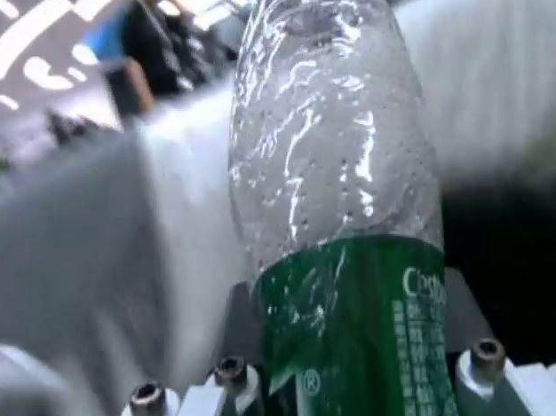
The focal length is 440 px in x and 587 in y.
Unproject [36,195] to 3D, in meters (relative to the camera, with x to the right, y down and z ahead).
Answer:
(-0.244, -0.009, 0.463)

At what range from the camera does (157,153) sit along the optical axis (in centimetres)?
48.3

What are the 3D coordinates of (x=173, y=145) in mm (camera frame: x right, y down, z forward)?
(-112, -51, 488)

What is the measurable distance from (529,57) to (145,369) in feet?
1.91

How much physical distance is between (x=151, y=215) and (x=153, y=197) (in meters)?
0.01

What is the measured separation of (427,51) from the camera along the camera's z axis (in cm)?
56.9

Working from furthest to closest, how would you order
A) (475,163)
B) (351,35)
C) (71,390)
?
(475,163)
(71,390)
(351,35)

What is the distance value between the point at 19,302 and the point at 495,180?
1.896 ft

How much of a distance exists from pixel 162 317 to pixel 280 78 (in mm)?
371

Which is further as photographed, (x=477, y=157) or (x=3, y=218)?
(x=477, y=157)

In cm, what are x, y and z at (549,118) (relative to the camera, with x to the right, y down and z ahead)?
(38.7, -9.6, 60.1)

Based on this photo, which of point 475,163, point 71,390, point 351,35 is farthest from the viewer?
point 475,163

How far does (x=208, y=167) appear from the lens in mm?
489

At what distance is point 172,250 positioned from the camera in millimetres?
470

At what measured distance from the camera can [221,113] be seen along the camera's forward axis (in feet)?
1.67

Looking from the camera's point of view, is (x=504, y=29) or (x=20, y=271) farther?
(x=504, y=29)

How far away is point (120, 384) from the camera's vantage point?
0.45 m

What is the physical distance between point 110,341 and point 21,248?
0.11 meters

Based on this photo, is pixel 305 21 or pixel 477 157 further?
pixel 477 157

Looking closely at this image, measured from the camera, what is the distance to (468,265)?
2.101 ft

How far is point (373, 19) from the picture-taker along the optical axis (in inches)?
5.49

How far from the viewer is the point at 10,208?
18.04 inches
